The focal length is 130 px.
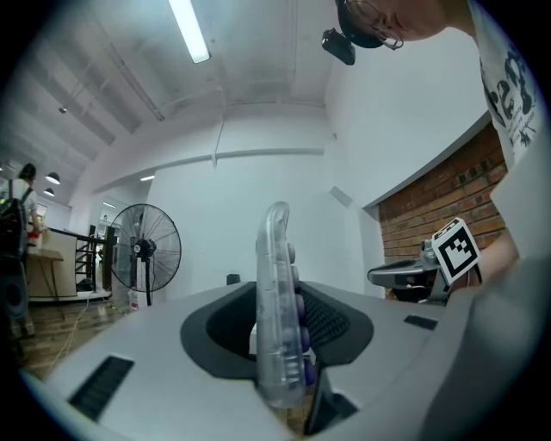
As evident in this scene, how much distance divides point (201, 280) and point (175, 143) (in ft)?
6.70

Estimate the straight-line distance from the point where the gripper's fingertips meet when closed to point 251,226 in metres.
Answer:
1.17

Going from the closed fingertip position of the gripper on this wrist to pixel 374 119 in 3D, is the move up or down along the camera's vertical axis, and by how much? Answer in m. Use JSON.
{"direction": "up", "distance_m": 0.870}

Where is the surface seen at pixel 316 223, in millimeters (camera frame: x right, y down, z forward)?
(400, 38, 1243)

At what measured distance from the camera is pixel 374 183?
899 mm

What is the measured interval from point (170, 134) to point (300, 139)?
2.18 meters

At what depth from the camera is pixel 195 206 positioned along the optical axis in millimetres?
1341

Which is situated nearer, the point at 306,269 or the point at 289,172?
the point at 306,269

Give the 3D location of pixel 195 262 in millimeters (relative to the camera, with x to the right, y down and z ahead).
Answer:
(-831, 445, 1195)

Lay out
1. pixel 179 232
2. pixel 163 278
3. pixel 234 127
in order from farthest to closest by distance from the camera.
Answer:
1. pixel 234 127
2. pixel 179 232
3. pixel 163 278

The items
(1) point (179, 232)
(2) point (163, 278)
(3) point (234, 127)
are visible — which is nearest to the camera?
(2) point (163, 278)

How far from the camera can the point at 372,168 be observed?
2.945ft

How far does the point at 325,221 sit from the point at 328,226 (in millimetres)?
50

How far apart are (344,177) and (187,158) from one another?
6.376ft

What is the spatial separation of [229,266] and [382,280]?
1.23m

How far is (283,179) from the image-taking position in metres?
1.37

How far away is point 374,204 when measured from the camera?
999 millimetres

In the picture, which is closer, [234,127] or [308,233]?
[308,233]

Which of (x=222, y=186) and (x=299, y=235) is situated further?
(x=222, y=186)

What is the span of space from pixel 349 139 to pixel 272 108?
1270 mm

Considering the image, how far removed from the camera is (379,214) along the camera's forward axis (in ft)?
3.40

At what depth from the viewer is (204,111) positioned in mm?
1701

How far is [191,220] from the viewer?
1.30m

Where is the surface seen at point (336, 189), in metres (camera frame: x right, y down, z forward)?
(0.597, -0.294, 1.198)

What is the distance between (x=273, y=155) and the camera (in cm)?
145.8

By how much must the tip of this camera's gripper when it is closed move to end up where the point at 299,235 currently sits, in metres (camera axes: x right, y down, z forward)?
(0.216, 0.099, 1.110)

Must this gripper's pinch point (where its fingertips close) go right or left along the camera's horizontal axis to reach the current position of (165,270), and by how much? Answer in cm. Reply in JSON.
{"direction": "left", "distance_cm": 112.3}
